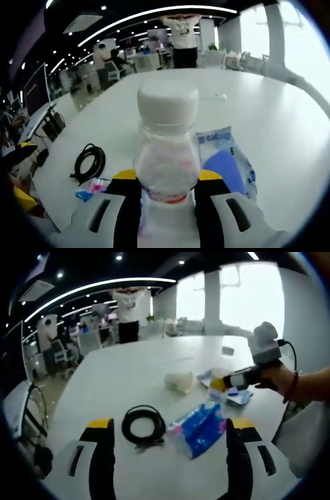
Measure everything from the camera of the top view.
Taking the spot at (x=163, y=207) as the reference, the blue-and-white pouch seen at (x=227, y=166) is farther away by 1.3 in.
The distance between the lens and the spot at (x=110, y=115) is 15.3 in.
Between the spot at (x=146, y=52) and the spot at (x=211, y=51), the one more in the foreground is the spot at (x=211, y=51).
